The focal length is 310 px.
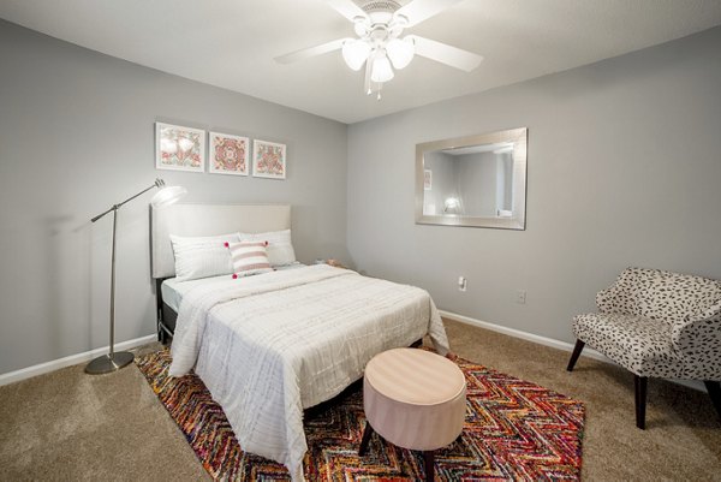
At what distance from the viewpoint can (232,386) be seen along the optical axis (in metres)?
1.70

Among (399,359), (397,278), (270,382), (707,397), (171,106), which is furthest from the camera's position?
(397,278)

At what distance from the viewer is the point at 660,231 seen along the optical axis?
234 cm

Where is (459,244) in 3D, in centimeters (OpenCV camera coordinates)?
(112, 4, 349)

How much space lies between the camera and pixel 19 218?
2232mm

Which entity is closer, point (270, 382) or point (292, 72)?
point (270, 382)

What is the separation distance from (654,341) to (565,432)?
0.76 metres

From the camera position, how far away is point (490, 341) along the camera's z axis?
3002 mm

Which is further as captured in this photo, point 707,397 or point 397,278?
point 397,278

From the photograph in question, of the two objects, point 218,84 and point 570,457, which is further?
point 218,84

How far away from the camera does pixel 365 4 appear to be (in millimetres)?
1663

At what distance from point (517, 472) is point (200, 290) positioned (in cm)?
226

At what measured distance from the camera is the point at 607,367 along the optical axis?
2.53 m

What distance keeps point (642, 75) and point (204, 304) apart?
11.8 ft

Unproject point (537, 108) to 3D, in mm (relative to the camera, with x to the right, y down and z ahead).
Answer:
(1642, -1224, 2865)

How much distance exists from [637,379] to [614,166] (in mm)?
1618

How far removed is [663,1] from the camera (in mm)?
1805

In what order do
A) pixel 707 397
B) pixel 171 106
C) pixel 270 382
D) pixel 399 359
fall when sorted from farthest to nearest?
pixel 171 106 → pixel 707 397 → pixel 399 359 → pixel 270 382

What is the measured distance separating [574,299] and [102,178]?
13.7 ft

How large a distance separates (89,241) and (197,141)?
4.17 ft

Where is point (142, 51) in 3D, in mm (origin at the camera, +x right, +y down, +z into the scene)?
(-1719, -1496, 2438)

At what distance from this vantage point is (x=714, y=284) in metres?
2.01

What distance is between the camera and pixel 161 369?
7.97 ft
